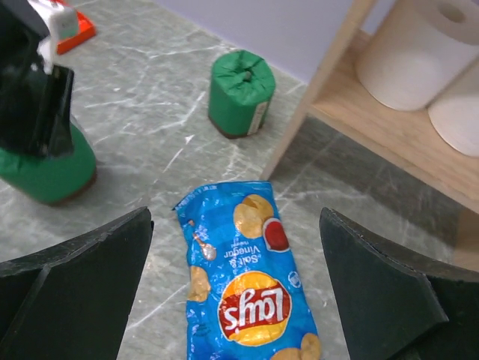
If the picture were rotated 90 degrees to the left, would the white roll at [424, 43] sit below or above the green-wrapped paper towel roll at [243, 84]? -> Above.
Which side, right or left, should the arm veer to deliberately nudge the white roll at [424, 43]? -> Right.
If the gripper always grabs whichever remaining object is closest to the camera, would it grab the white roll at [424, 43] earlier than the green-wrapped paper towel roll at [243, 84]? -> Yes.
